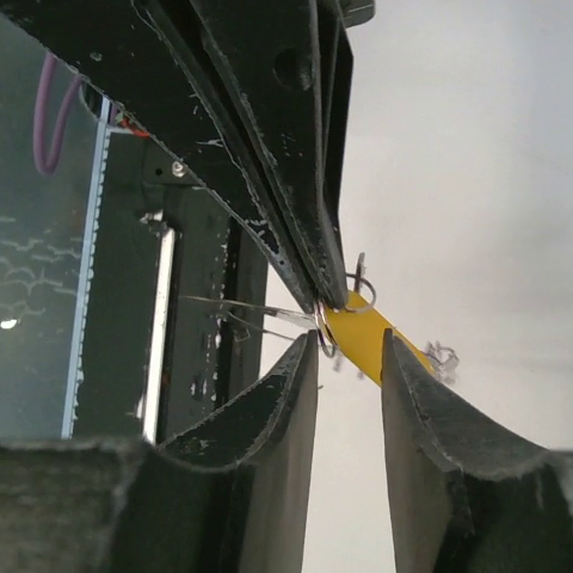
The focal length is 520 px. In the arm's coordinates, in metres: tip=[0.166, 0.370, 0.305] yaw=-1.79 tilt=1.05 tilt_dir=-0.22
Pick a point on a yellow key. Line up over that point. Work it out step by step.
Yellow key: pixel (358, 328)
Spot straight below the gripper: (349, 346)
Gap right in the image ~ 0.003 m
Gap up in the image ~ 0.005 m
Image right, in the arm's axes = (cos(yaw), sin(yaw)) = (cos(-1.79), sin(-1.79)) = (-0.217, -0.976)
Image up, in the arm's axes = (-sin(yaw), cos(yaw)) = (0.976, -0.217)
Move = gap right * image right + gap up * image up = 0.003 * (-0.217, -0.976) + 0.005 * (0.976, -0.217) = (0.004, -0.004) m
Target = tip + move = (0.166, 0.370) + (0.004, -0.004) = (0.170, 0.366) m
Distance to move = sqrt(0.004**2 + (-0.004)**2) = 0.006 m
Lined up to begin with (within 0.02 m)? 0.006 < 0.02, so yes
